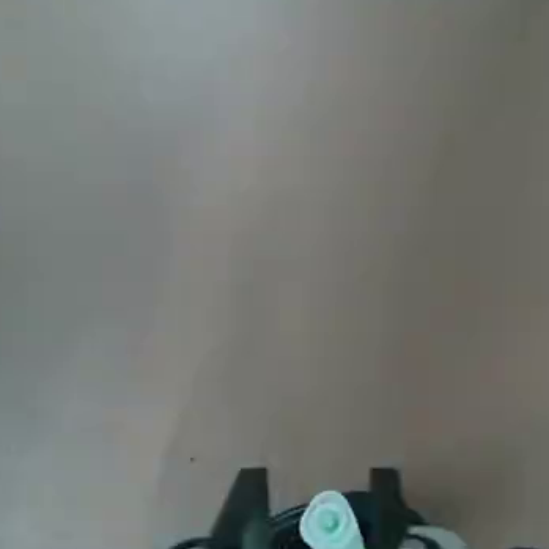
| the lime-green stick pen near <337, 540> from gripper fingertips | 1.1 centimeters |
